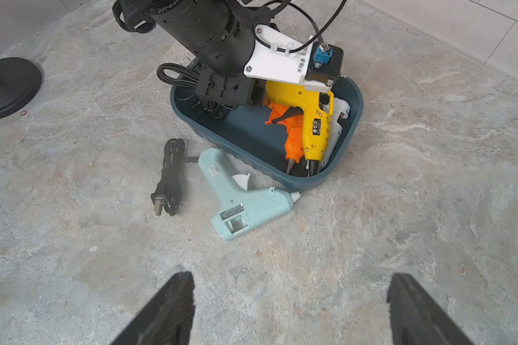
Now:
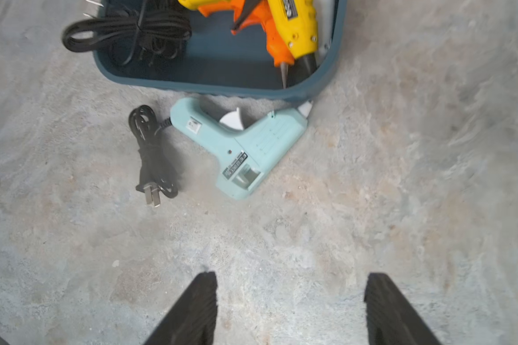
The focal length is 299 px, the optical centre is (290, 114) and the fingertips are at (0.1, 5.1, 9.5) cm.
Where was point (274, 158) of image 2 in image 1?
[260, 220]
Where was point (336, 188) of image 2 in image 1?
[294, 262]
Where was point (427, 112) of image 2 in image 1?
[372, 237]
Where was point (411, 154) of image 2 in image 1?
[354, 261]
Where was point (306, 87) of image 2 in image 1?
[303, 182]
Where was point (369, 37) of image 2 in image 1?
[352, 170]
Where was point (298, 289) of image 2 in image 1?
[237, 331]
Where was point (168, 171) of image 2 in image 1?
[178, 194]
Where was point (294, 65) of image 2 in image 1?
[298, 164]
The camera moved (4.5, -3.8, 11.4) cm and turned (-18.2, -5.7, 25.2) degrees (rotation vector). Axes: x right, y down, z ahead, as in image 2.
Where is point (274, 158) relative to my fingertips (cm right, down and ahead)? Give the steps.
Match in image 1: (260, 220)
Lens distortion: small, but non-square pixels can throw off triangulation
Depth by eye: about 27.5 cm
Right of the camera: about -1.4 cm
Down from the camera: about 3.7 cm
From the fingertips = (right, down, depth) - fingertips = (-1.4, 3.7, 27.5) - (0.1, 5.1, 9.5) = (-1.5, -1.4, 18.0) cm
Between the fingers? no
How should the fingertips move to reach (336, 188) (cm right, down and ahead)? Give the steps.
Match in image 1: (294, 262)
Lens distortion: small, but non-square pixels can throw off triangulation
Depth by eye: about 27.3 cm
Right of the camera: about 4.2 cm
Down from the camera: about 6.2 cm
From the fingertips = (right, down, depth) - fingertips = (4.2, 6.2, 27.3) - (0.1, 5.1, 9.5) = (4.1, 1.1, 17.8) cm
Between the fingers? no
